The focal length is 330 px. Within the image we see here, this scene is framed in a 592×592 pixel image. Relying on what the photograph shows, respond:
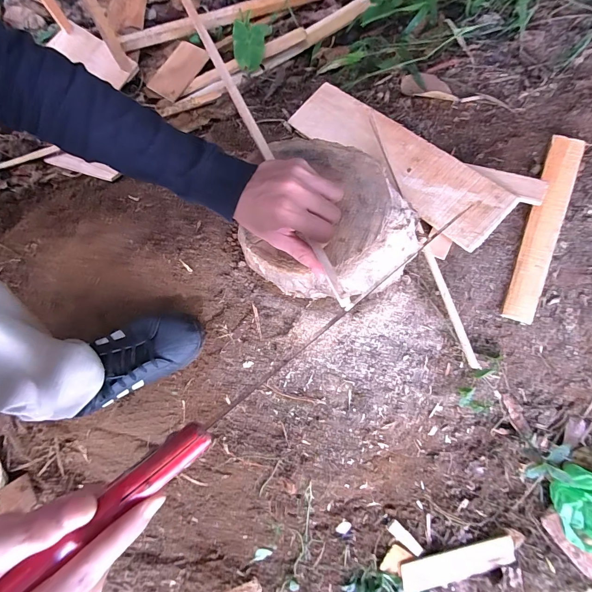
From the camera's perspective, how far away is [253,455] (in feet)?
1.758

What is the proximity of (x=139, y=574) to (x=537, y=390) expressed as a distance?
737 millimetres

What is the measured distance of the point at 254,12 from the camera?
849 mm

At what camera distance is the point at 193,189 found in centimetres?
34.5

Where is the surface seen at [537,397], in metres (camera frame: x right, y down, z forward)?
(0.395, 0.167, 0.559)

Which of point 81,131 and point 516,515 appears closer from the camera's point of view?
point 81,131

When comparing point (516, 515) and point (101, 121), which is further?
point (516, 515)

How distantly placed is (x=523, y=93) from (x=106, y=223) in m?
0.740

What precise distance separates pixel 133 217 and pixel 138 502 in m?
0.514

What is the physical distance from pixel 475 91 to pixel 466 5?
0.661 ft

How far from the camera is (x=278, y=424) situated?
528 mm

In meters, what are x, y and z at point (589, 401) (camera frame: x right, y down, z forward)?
(0.497, 0.179, 0.580)

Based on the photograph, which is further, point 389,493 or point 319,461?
point 389,493

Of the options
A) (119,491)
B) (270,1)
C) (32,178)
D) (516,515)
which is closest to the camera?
(119,491)

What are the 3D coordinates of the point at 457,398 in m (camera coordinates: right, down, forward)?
(0.252, 0.161, 0.532)

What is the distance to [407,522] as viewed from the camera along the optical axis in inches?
23.50

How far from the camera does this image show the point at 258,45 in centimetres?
74.7

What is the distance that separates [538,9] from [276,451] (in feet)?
2.785

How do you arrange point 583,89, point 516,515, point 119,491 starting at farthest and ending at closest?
point 516,515 → point 583,89 → point 119,491

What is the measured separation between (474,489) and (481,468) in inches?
1.99

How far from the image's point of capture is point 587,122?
1.692ft

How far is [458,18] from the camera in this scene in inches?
24.53

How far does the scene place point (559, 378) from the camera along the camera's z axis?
0.546 metres
